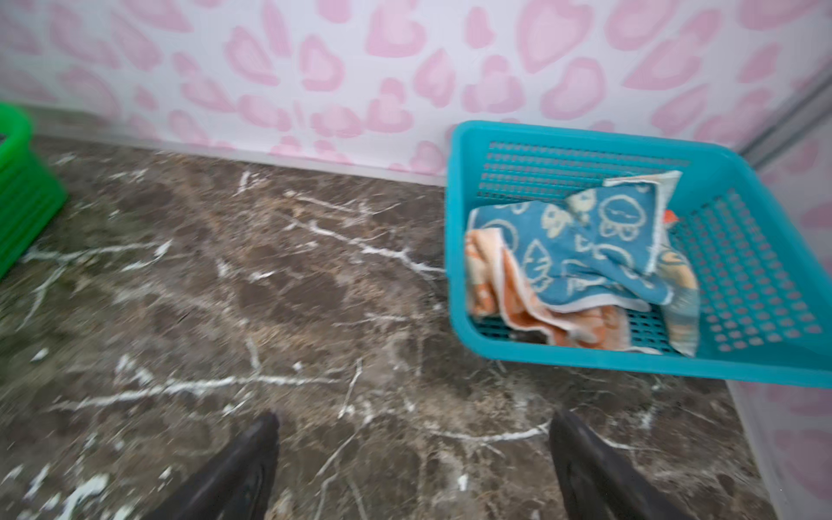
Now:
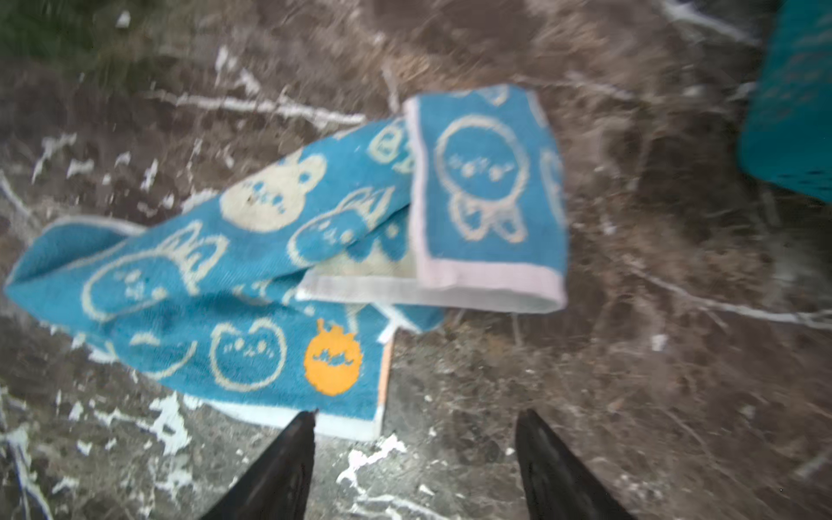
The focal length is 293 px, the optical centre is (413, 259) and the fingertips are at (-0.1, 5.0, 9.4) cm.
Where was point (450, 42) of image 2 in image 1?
[291, 313]
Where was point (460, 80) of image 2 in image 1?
[300, 335]
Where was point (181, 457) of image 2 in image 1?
out of view
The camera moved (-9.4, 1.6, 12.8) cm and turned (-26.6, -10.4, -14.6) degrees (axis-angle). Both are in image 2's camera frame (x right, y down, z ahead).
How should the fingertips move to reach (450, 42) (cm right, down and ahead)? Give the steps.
In image 1: (291, 313)
Lens distortion: small, but non-square pixels can throw off triangulation
Depth ≈ 21.0 cm
Right of the camera ≈ 2.7 cm
Down from the camera ≈ -14.6 cm
From the fingertips = (right, down, depth) − fingertips = (2.7, -14.6, 21.0) − (-0.1, 5.0, 9.4) = (2.8, -19.6, 11.6) cm
Between the fingers? no
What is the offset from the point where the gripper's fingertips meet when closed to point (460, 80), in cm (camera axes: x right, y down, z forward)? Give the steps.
In image 1: (300, 335)
Lens distortion: small
Corrected for the turn = (300, 335) rotated by (26.6, 10.4, 14.6) degrees = (360, 174)
Shift in x = 360 − 460 = -100 px
Pixels from centre = 360 − 413 = -53 px
Depth = (focal length × move right − pixels from centre × move ahead) / shift = (293 × (-9.4) − (-53) × 12.8) / (-100) = (-2754.2 − (-678.4)) / (-100) = -2075.8 / (-100) = 20.8 cm
Right of the camera ≈ 3.4 cm
Down from the camera ≈ -12.0 cm
From the fingertips = (right, down, depth) − fingertips = (3.4, -12.0, 20.8) − (-0.1, 5.0, 9.4) = (3.5, -17.0, 11.4) cm
Between the fingers? no
